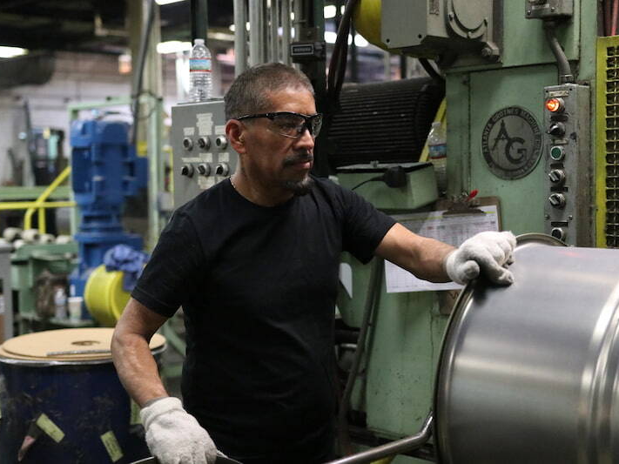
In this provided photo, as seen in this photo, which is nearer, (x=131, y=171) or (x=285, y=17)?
(x=285, y=17)

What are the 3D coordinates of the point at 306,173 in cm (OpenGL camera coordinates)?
(-1, 13, -189)

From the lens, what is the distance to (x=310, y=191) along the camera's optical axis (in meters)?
2.00

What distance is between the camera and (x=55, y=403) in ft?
9.00

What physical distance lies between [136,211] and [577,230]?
4770 mm

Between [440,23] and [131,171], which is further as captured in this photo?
[131,171]

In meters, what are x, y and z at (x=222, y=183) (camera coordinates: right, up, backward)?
(-0.21, 0.12, -1.95)

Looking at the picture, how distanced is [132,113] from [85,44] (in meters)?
7.66

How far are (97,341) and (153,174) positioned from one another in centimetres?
266

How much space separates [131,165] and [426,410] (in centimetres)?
363

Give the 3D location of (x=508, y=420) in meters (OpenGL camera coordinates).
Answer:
(0.36, -0.34, -1.48)

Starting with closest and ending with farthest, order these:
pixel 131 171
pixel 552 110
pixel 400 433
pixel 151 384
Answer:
pixel 151 384 → pixel 552 110 → pixel 400 433 → pixel 131 171

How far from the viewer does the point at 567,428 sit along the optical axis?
55.3 inches

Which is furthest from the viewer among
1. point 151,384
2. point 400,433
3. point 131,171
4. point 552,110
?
point 131,171

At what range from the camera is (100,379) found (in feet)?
9.11

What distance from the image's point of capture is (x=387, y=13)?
2.74 meters

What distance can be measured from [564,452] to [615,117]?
147 cm

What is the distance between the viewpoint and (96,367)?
109 inches

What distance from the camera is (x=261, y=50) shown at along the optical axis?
3.21 m

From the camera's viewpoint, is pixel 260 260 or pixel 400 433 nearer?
pixel 260 260

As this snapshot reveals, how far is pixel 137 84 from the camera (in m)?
5.77

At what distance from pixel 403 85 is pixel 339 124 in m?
0.31

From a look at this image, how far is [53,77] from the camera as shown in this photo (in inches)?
535
